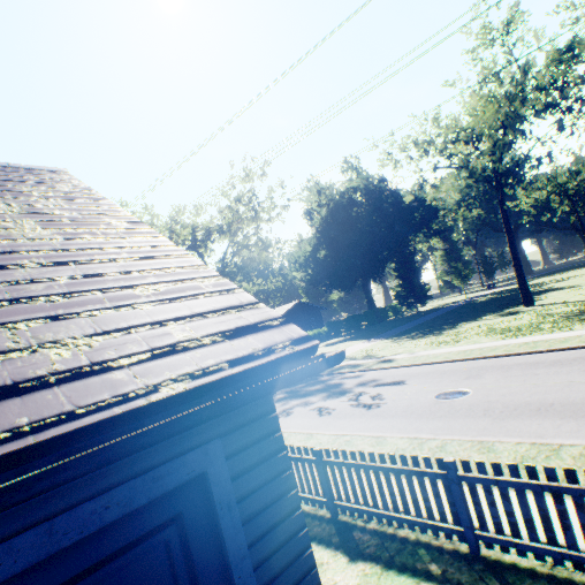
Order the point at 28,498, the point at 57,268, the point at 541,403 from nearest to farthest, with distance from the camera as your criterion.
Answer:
the point at 28,498 → the point at 57,268 → the point at 541,403

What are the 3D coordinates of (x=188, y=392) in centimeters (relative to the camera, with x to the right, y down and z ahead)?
(-69, 66, 238)

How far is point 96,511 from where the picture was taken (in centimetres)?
205

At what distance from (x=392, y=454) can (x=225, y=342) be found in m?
4.17

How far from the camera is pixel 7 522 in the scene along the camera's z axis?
70.0 inches

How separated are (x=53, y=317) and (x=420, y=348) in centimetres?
2362

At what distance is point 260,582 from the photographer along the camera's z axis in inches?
105

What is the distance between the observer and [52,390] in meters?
2.06

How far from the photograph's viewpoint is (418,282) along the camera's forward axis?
60.2 metres

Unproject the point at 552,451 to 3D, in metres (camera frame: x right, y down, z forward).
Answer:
(4.87, 3.02, 7.06)

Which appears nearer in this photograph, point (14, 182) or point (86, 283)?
point (86, 283)

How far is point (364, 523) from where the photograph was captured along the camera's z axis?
636cm

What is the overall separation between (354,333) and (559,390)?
136 ft

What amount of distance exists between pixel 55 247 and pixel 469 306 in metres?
48.4

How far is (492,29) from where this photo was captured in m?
24.1

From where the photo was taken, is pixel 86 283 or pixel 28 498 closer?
pixel 28 498

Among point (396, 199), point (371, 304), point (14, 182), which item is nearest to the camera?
point (14, 182)

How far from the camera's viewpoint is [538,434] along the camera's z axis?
26.7ft

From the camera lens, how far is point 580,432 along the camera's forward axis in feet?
25.6

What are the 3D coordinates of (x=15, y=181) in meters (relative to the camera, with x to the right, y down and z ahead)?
(-4.48, -1.78, 5.82)

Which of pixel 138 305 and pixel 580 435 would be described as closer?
pixel 138 305

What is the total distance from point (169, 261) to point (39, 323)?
181 centimetres

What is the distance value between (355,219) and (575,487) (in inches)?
2124
